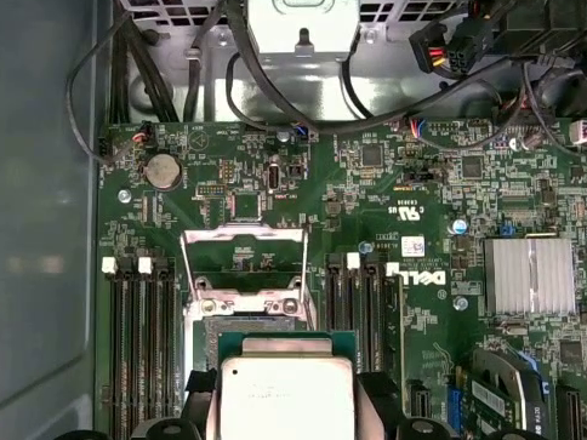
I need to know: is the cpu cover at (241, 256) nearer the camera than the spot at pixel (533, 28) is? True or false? false
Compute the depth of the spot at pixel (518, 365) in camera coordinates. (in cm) 22.4
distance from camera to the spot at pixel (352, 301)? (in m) 0.276
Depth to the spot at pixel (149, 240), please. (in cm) 27.7
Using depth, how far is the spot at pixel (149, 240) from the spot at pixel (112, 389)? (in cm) 8.7
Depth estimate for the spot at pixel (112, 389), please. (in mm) 269
